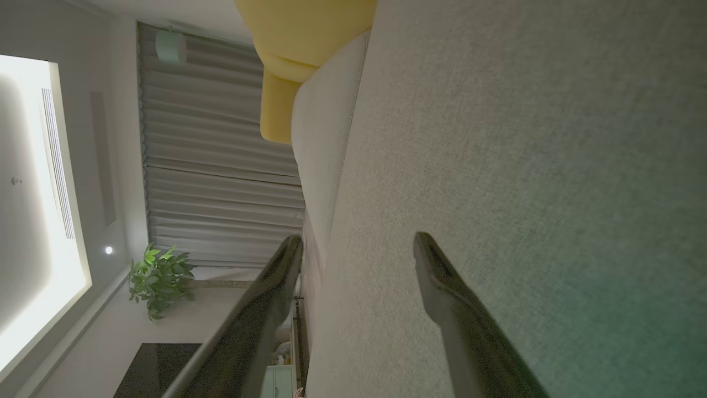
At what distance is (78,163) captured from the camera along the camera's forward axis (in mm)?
2621

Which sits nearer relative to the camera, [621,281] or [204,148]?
[621,281]

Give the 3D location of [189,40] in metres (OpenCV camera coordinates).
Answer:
(-1.816, -2.005, 2.940)

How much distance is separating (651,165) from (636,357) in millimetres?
60

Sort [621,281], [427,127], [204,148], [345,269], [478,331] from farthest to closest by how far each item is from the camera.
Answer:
[204,148] → [345,269] → [427,127] → [621,281] → [478,331]

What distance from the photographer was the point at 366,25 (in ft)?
1.96

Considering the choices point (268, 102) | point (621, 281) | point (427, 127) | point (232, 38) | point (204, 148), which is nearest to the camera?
point (621, 281)

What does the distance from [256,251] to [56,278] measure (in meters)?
2.11

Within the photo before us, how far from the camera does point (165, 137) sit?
10.671 feet

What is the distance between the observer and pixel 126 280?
11.228 ft

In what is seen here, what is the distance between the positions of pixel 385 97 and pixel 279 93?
104.01 inches

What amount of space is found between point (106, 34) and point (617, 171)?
4.19 meters

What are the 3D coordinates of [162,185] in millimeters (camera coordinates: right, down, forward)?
(-2448, -459, 3440)

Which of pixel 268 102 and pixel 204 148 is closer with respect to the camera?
pixel 268 102

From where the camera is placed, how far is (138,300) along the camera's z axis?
9.942 feet

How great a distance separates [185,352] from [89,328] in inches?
42.53

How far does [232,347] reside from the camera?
0.07m

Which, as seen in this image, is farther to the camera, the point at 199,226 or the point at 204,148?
the point at 199,226

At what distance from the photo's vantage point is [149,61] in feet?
9.66

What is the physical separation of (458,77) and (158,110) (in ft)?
13.06

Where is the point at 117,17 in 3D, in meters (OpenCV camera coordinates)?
(-2.437, -2.107, 2.660)

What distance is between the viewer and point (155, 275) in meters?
2.96

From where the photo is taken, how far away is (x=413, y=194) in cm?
19.0
